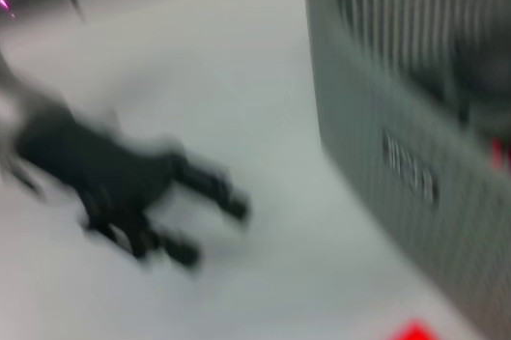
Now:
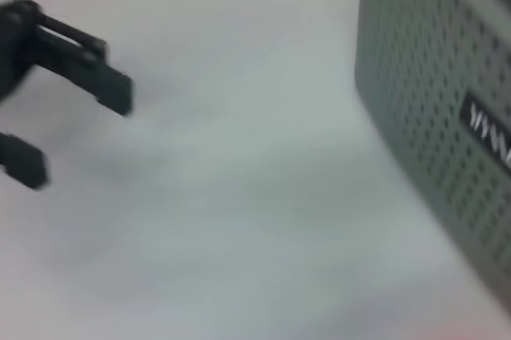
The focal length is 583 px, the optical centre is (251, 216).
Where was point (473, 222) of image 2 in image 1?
[406, 225]
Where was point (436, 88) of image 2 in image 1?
[365, 124]
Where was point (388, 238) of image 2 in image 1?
[350, 248]
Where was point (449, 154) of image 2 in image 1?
[382, 173]
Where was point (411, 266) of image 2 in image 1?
[368, 268]
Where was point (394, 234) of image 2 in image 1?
[354, 245]
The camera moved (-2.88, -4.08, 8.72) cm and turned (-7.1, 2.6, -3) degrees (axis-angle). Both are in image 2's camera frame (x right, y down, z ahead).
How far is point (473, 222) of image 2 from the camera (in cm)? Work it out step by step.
Same point in image 1: (406, 225)
Lens distortion: small
With the camera's turn undone = (406, 225) rotated by (7.1, -2.6, 3) degrees = (380, 160)
Shift in x = 380 − 473 = -93 px
Pixels from centre = 380 − 251 = 129 px
Depth = (focal length × move right − pixels from centre × move ahead) ÷ shift = (583 × (-2.88) − 129 × 8.72) ÷ (-93) = (-1679.04 − 1124.88) ÷ (-93) = -2803.92 ÷ (-93) = 30.1 cm
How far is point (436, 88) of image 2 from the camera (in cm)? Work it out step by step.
Same point in image 1: (365, 124)
Lens distortion: small
With the camera's turn undone = (365, 124) rotated by (7.1, -2.6, 3) degrees = (347, 55)
Shift in x = 347 − 436 = -89 px
Pixels from centre = 347 − 251 = 96 px
Depth = (focal length × move right − pixels from centre × move ahead) ÷ shift = (583 × (-2.88) − 96 × 8.72) ÷ (-89) = (-1679.04 − 837.12) ÷ (-89) = -2516.16 ÷ (-89) = 28.3 cm
